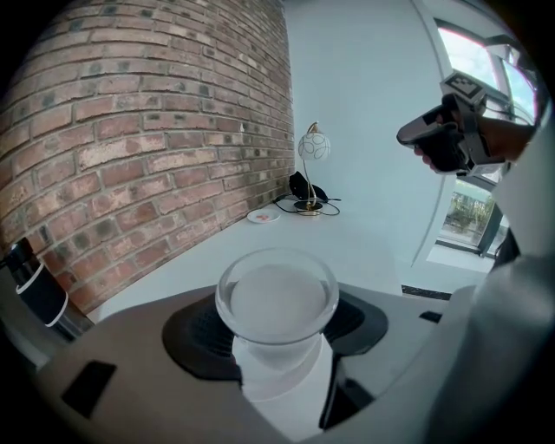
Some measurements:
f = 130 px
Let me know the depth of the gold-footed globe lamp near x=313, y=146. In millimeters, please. About 442 mm
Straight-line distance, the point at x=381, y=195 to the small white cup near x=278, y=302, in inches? About 38.1 in
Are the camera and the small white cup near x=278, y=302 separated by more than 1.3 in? Yes
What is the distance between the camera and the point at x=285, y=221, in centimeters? About 56.1 cm
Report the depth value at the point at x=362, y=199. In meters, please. About 0.795 m
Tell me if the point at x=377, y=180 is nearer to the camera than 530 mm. No
